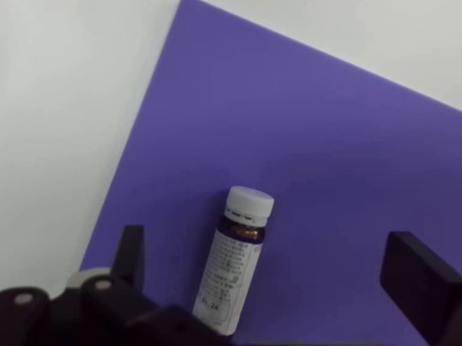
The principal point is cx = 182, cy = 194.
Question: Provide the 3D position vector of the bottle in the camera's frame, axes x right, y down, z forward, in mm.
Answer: 25, 27, 213

